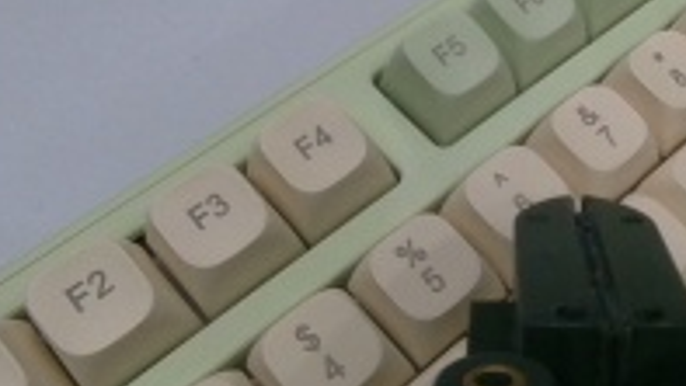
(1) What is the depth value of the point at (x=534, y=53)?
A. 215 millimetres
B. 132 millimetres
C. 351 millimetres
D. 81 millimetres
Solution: B.
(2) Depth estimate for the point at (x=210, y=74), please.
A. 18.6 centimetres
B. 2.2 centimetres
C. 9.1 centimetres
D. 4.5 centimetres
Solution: A.
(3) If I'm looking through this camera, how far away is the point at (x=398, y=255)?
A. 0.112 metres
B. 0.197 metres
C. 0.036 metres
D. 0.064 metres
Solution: A.
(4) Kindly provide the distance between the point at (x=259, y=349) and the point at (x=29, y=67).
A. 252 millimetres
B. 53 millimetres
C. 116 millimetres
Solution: C.
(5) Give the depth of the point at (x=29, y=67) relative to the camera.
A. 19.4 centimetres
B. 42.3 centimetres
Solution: A.
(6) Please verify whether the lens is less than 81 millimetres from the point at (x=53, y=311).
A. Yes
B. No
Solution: B.
